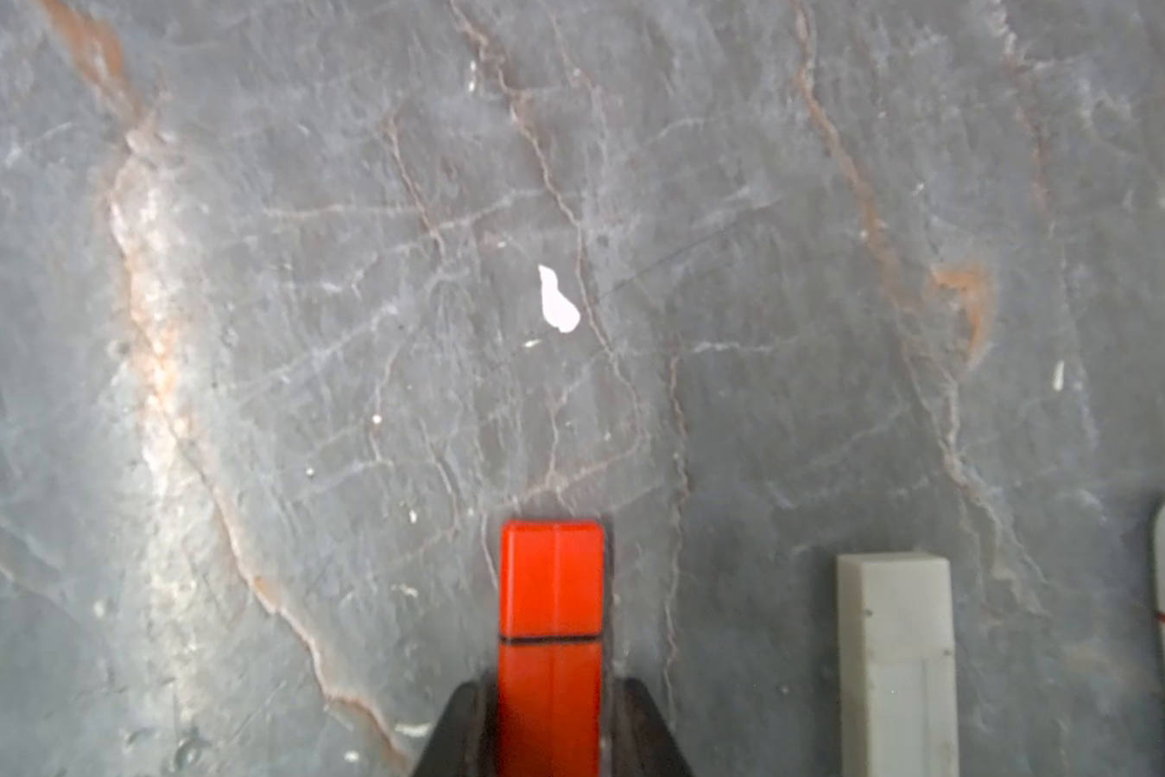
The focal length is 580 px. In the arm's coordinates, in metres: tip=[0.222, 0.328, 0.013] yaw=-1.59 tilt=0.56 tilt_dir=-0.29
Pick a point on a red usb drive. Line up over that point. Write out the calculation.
Red usb drive: pixel (551, 671)
Going straight down, the gripper lands at: (553, 707)
Offset right in the picture ≈ -0.001 m
Offset up in the picture ≈ 0.007 m
Picture right, in the arm's axes = (cos(yaw), sin(yaw)) = (cos(-1.59), sin(-1.59)) = (-0.019, -1.000)
Picture up, in the arm's axes = (-sin(yaw), cos(yaw)) = (1.000, -0.019)
Move = offset right × picture right + offset up × picture up = -0.001 × (-0.019, -1.000) + 0.007 × (1.000, -0.019) = (0.007, 0.001) m
Target = tip + move = (0.222, 0.328) + (0.007, 0.001) = (0.229, 0.329) m
Length of the move = √(0.007² + 0.001²) = 0.007 m
Lined up already (within 0.02 m)? 0.007 < 0.02, so yes
